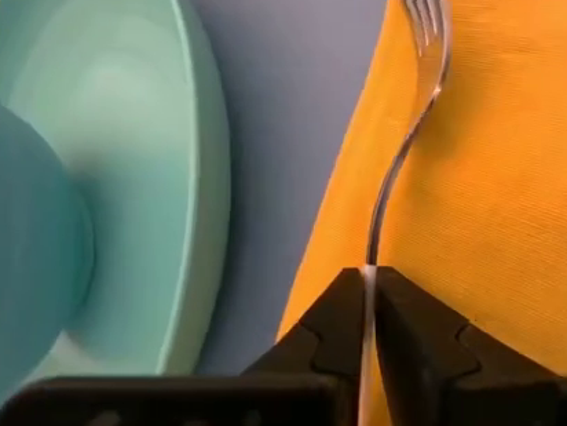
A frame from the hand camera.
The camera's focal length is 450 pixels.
Pixel (30, 86) vs the metal fork near (434, 71): is the first one farther from the camera?
Yes

I'd like the distance from the camera to pixel (376, 164).
113 mm

I need the actual distance from pixel (486, 294) to the metal fork near (434, 71), not the on-screen one.
51 mm

Pixel (109, 71) — depth?
212 mm

